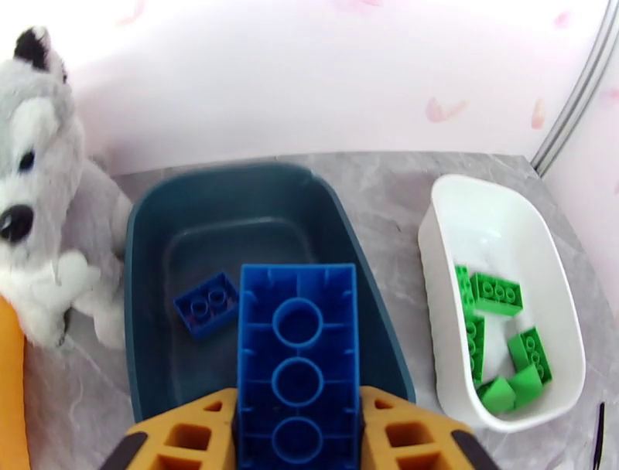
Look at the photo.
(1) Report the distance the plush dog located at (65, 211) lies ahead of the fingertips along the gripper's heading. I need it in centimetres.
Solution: 7.1 centimetres.
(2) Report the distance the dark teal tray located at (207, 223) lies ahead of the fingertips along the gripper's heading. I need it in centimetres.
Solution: 20.7 centimetres.
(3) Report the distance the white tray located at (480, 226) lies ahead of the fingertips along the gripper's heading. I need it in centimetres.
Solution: 24.8 centimetres.
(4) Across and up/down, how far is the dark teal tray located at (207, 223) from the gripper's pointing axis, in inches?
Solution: Left by 3.4 inches, then down by 1.3 inches.
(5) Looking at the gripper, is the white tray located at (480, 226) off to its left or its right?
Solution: Right.
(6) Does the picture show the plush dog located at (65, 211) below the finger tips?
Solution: No.
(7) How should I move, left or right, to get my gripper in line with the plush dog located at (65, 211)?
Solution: Left.
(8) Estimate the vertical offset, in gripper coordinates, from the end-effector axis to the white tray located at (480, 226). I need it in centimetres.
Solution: Down by 5.4 centimetres.
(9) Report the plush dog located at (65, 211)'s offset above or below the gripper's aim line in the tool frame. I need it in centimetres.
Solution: Up by 3.6 centimetres.
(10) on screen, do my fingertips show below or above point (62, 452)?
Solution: Above.
